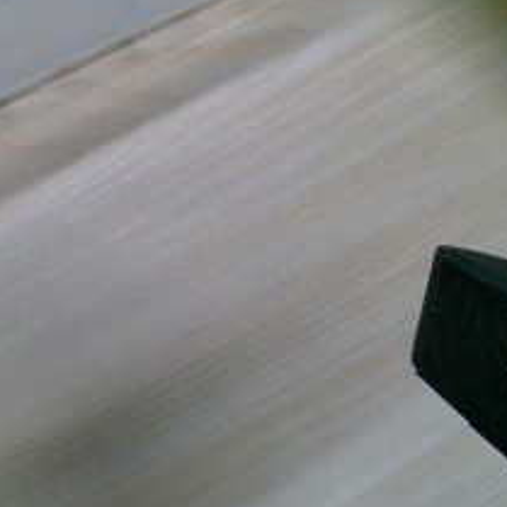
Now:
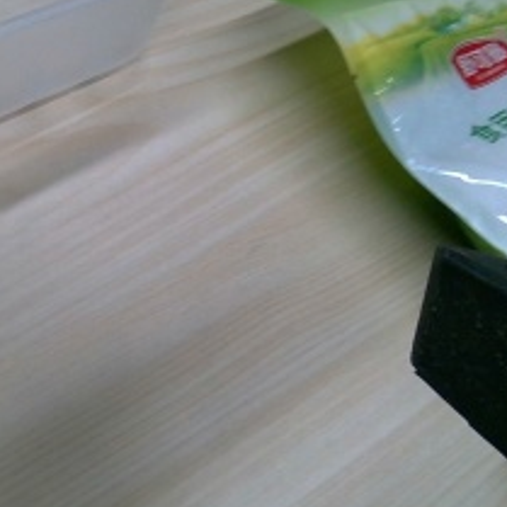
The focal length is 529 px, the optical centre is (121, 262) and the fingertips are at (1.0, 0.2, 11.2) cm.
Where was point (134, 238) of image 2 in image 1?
[299, 141]
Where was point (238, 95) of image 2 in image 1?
out of view
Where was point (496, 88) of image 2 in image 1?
out of view
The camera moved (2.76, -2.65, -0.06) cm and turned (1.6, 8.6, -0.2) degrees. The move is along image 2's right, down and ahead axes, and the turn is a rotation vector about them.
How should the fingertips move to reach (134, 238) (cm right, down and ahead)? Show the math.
Same point in image 1: (299, 141)
Lens distortion: small
With the camera's turn undone = (299, 141) rotated by (-1.6, -8.6, 0.2) degrees = (214, 161)
Shift in x = 214 − 134 = 80 px
Pixels from centre = 214 − 121 = 93 px
Depth = (focal length × move right − pixels from centre × move ahead) / shift = (529 × 2.76 − 93 × (-0.06)) / 80 = (1460.04 − (-5.58)) / 80 = 1465.62 / 80 = 18.3 cm
Right of the camera = (x − centre x) × depth / focal length = (134 − 121) × 18.3 / 529 = 0.4 cm
Down from the camera = (y − centre y) × depth / focal length = (238 − 262) × 18.3 / 529 = -0.8 cm
Offset = (right, down, depth) − fingertips = (0.4, -0.8, 18.3) − (1.0, 0.2, 11.2) = (-0.6, -1.0, 7.1) cm
Between the fingers? no
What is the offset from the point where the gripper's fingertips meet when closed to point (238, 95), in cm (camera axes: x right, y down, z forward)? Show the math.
Same point in image 1: out of view, so can't triangulate
Depth ≈ 21.2 cm
Right of the camera = (x − centre x) × depth / focal length = (238 − 121) × 21.2 / 529 = 4.7 cm
Down from the camera = (y − centre y) × depth / focal length = (95 − 262) × 21.2 / 529 = -6.7 cm
Offset = (right, down, depth) − fingertips = (4.7, -6.7, 21.2) − (1.0, 0.2, 11.2) = (3.7, -6.9, 10.0) cm
Between the fingers? no
